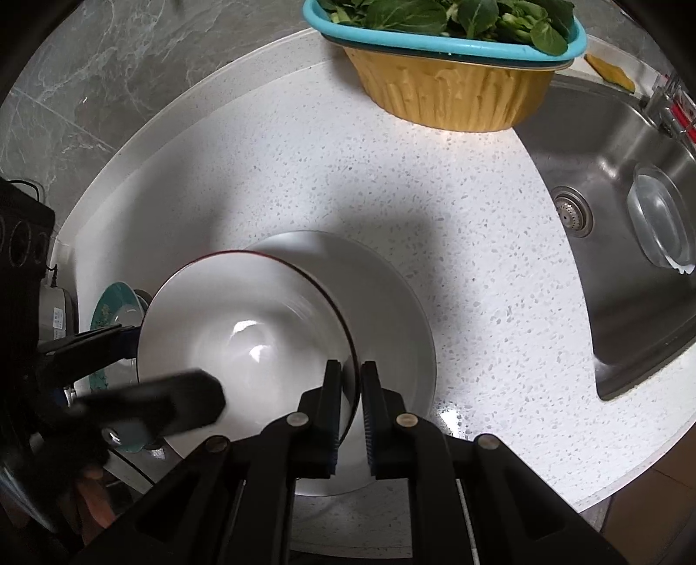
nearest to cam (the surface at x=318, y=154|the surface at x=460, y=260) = surface at x=460, y=260
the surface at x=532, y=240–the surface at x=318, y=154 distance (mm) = 213
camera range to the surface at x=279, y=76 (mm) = 282
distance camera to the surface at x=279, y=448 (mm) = 63
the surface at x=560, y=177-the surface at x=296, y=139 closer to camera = surface at x=296, y=139
